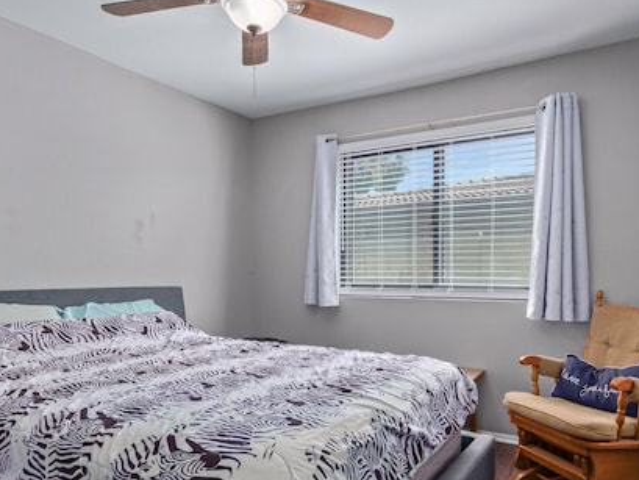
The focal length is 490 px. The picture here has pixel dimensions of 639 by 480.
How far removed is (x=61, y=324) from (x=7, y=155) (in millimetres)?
1032

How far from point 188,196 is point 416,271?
1885 mm

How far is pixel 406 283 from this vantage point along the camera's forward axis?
3.80 m

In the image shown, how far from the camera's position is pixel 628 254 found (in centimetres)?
292

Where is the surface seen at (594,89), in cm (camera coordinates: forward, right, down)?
(310, 173, -94)

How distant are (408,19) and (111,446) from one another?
2.57 meters

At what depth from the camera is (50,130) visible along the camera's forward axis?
3048 millimetres

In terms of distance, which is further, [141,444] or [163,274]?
[163,274]

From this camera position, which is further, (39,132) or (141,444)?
(39,132)

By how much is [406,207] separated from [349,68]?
1110mm

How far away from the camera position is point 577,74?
3.16m

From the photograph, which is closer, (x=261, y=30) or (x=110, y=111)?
(x=261, y=30)

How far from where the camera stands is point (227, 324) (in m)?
4.22

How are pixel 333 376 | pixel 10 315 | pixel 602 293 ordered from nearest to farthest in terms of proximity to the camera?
pixel 333 376, pixel 10 315, pixel 602 293

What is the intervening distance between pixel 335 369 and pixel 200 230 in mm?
2221

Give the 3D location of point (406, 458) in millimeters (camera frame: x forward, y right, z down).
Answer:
(1637, 306, 762)

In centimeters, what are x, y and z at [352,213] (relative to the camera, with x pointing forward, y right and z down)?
(410, 28, -21)

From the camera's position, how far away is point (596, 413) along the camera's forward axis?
92.3 inches

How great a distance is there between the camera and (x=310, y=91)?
154 inches

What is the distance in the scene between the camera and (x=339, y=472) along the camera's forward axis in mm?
1266

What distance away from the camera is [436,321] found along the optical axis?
3579 mm

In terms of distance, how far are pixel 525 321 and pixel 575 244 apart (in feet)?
1.97

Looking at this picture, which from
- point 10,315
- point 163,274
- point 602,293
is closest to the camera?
point 10,315
